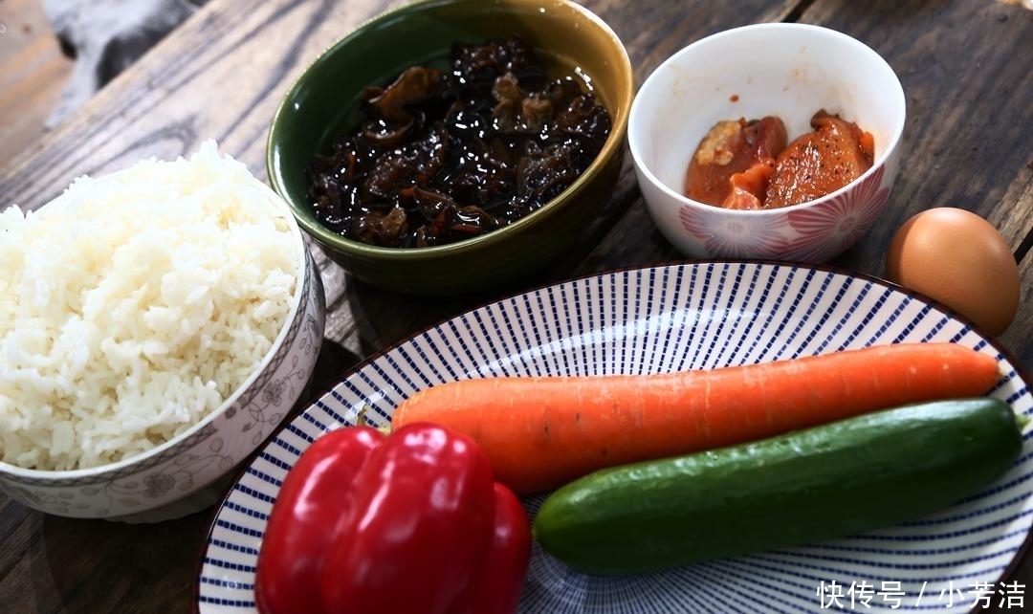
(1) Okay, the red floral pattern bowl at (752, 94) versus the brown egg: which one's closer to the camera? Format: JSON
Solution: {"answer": "brown egg"}
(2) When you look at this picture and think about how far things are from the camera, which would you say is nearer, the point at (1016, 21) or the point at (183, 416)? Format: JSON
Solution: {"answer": "point at (183, 416)"}
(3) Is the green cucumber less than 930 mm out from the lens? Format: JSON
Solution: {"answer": true}
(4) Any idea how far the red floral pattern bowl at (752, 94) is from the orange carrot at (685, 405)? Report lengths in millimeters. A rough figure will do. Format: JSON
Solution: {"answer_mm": 166}
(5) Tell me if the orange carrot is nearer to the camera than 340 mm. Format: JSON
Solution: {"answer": false}
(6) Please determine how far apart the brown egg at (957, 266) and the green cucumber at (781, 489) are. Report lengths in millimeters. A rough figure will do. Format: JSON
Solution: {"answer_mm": 117}
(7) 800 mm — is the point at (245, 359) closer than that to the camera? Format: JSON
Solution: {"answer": true}
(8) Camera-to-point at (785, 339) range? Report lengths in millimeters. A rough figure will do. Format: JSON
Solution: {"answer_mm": 498}
